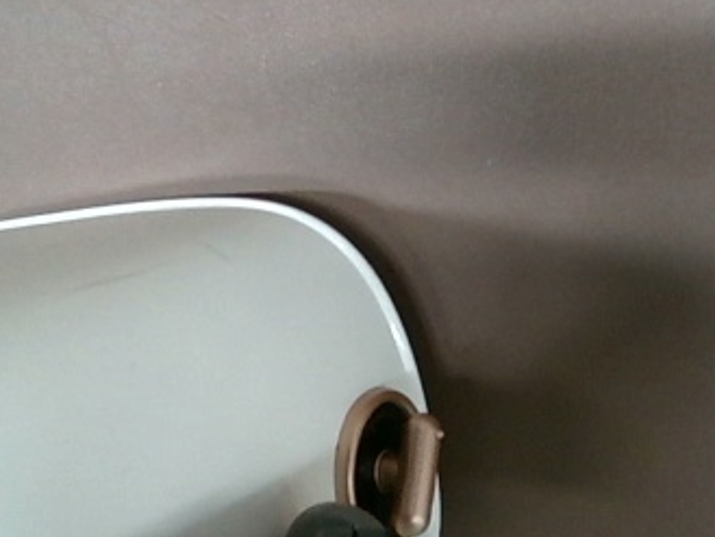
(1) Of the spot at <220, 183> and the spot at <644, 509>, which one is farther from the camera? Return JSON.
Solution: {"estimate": "spot at <220, 183>"}
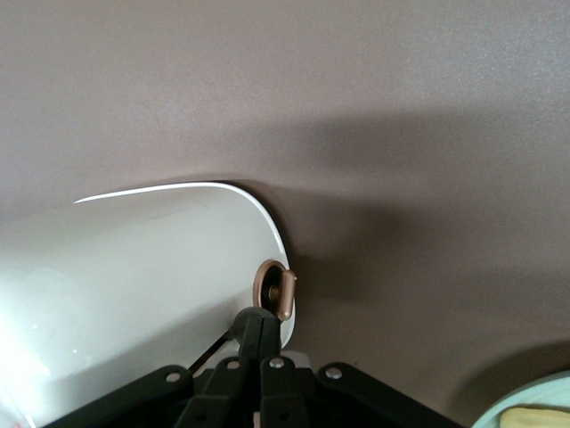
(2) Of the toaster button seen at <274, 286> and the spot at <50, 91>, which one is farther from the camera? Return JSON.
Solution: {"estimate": "spot at <50, 91>"}
